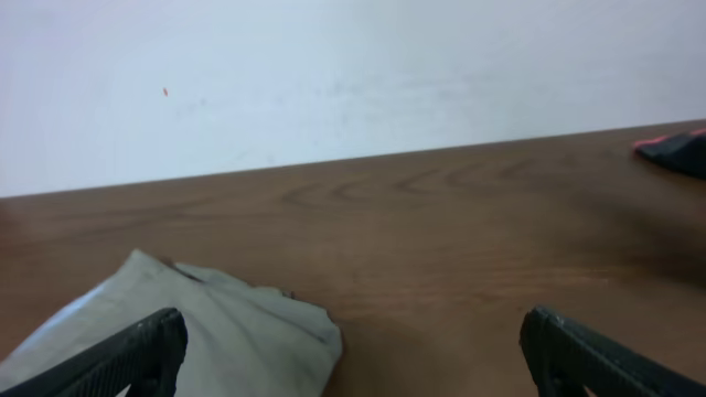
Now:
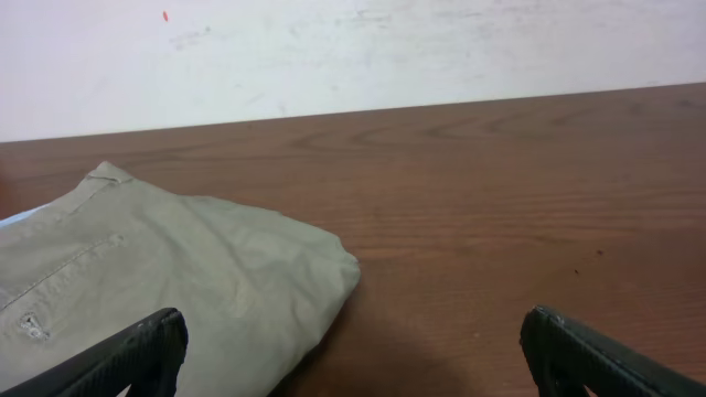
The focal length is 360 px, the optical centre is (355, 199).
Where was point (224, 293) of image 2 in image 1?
[250, 376]
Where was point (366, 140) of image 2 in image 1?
[345, 194]
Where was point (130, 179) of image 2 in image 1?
[161, 268]
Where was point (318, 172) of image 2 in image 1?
[305, 231]
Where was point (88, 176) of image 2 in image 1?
[126, 265]
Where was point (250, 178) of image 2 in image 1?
[248, 237]
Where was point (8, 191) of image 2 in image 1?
[36, 252]
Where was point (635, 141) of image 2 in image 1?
[564, 195]
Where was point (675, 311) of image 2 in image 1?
hidden
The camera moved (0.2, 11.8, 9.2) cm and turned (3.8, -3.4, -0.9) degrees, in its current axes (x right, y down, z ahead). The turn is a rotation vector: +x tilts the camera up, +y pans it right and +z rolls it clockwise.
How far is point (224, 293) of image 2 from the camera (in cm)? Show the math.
Same point in image 1: (250, 376)
Lens distortion: small
Without the rotation = (250, 376) rotated by (-3.8, 3.4, 0.9) degrees = (267, 402)
Parallax in y = 402 - 293 = 109 px
Pixels from centre = 402 - 199 = 203 px
Depth = (focal length * move down - pixels from centre * move ahead) / parallax = (360 * 11.8 - 203 * 9.2) / 109 = (4248 - 1867.6) / 109 = 2380.4 / 109 = 21.8 cm
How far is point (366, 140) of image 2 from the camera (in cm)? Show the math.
Same point in image 1: (345, 194)
Lens distortion: small
Without the rotation = (345, 194) rotated by (-3.8, 3.4, 0.9) degrees = (366, 218)
Parallax in y = 218 - 140 = 78 px
Pixels from centre = 218 - 199 = 19 px
Depth = (focal length * move down - pixels from centre * move ahead) / parallax = (360 * 11.8 - 19 * 9.2) / 78 = (4248 - 174.8) / 78 = 4073.2 / 78 = 52.2 cm
